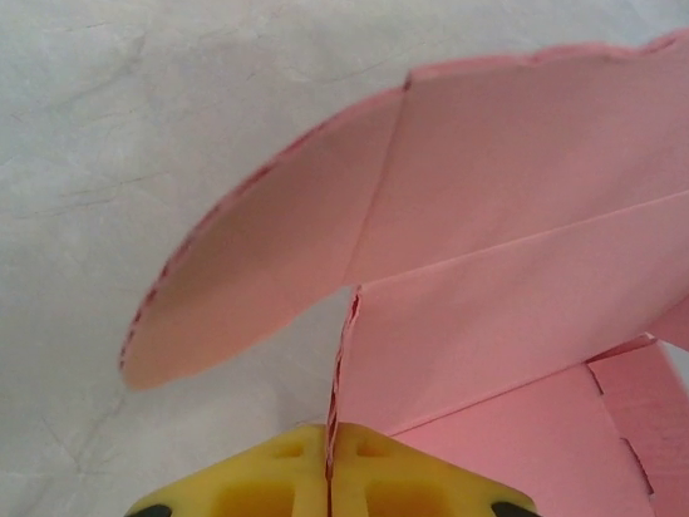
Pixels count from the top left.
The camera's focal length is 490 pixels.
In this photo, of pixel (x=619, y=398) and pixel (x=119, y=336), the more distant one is pixel (x=619, y=398).
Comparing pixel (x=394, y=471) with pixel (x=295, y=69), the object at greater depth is pixel (x=295, y=69).
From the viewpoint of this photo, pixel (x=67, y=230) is 20.2 centimeters away.
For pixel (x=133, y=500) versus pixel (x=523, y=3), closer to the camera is pixel (x=133, y=500).
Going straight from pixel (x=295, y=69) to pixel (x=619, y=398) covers 23.2 centimeters.
